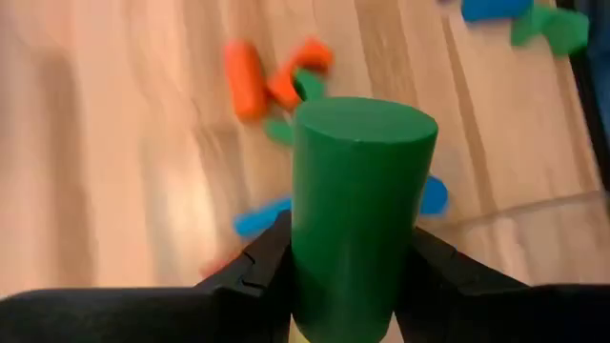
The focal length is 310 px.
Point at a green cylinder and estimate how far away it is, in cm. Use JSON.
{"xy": [365, 138], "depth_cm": 5.9}
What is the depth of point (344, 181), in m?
0.062
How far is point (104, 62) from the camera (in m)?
0.272
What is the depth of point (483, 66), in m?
0.321
